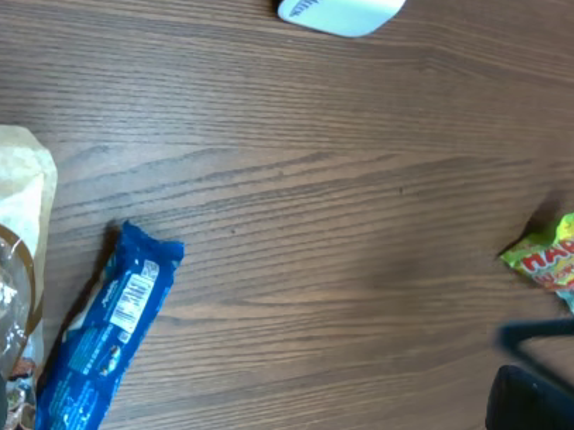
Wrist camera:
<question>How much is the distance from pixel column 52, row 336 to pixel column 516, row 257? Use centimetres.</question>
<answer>44 centimetres</answer>
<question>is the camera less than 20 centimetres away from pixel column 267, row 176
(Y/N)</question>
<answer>N</answer>
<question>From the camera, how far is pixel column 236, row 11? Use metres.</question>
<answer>The camera is 0.36 metres from pixel column 236, row 11.</answer>
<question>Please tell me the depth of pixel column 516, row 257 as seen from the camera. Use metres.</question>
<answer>I'd say 0.49 metres.</answer>
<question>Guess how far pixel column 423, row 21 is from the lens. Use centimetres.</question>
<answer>Close to 45 centimetres.</answer>
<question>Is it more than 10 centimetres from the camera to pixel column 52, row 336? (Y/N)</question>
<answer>Y</answer>
